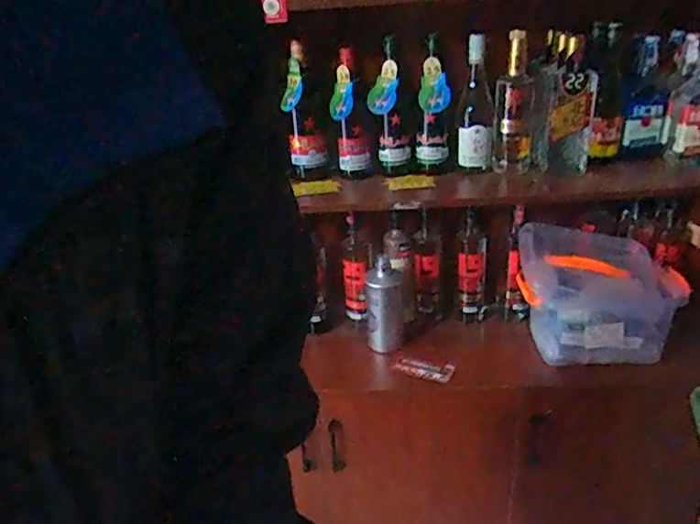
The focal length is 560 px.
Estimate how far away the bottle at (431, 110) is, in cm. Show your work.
Edge pixels: (434, 32), (430, 171)
Actual span ≈ 26.4 cm
Span in the image = √((434 - 430)² + (171 - 32)²) = 139 px
Distance = focal length · actual span / span in the image = 560 · 26.4 / 139 = 106.4 cm
